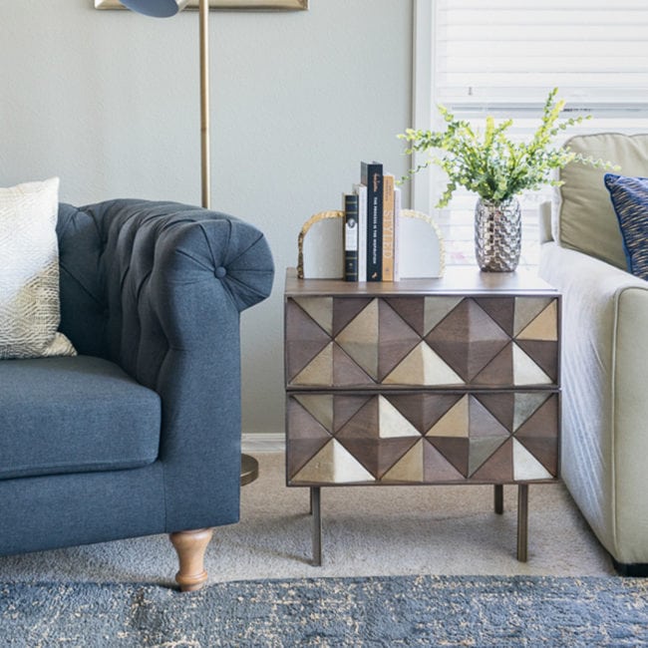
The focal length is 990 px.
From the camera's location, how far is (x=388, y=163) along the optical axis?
290 centimetres

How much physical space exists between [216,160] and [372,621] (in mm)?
1504

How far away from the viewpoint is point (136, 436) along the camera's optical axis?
190 centimetres

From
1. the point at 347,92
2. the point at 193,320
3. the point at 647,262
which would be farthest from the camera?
the point at 347,92

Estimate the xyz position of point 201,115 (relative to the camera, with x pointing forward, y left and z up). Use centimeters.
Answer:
(264, 33, 56)

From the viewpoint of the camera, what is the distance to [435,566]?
7.07 ft

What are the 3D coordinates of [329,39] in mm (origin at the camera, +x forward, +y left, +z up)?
(2834, -16, 813)

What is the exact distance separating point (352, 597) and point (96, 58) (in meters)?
1.70

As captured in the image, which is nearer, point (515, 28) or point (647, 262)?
point (647, 262)

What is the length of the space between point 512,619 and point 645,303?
0.67 metres

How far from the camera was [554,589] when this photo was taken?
79.0 inches

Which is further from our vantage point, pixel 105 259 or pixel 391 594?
pixel 105 259

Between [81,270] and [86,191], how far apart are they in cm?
50

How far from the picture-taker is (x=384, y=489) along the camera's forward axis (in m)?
2.65

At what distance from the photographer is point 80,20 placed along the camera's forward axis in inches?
110

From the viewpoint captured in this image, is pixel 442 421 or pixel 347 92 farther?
pixel 347 92

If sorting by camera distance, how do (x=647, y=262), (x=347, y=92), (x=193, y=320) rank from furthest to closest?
(x=347, y=92)
(x=647, y=262)
(x=193, y=320)

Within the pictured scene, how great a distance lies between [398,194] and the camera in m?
2.27

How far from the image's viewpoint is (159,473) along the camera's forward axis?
6.40 ft

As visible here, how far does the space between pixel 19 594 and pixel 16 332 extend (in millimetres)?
595

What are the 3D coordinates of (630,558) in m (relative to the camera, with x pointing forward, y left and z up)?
(2.06, -0.64, -0.49)

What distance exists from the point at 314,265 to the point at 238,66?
0.84 meters

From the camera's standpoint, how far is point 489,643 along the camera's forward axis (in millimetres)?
1786
